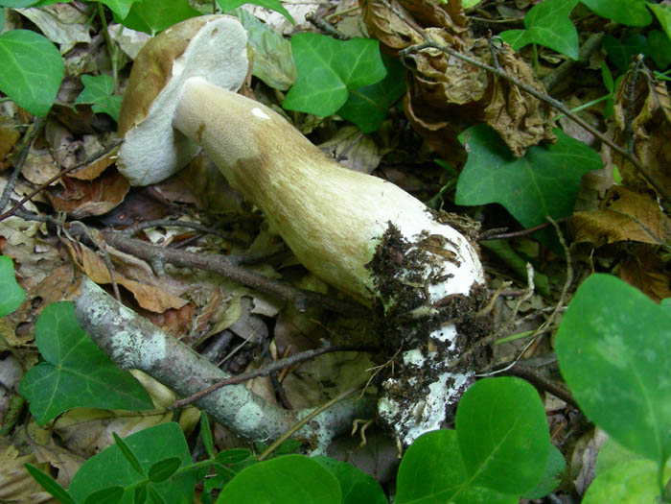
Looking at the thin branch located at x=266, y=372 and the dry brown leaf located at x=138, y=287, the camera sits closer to the thin branch.
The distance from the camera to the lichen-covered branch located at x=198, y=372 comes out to 0.210 metres.
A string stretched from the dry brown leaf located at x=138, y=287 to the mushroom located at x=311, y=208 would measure 0.081 metres.
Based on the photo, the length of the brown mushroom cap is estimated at 0.075 metres.
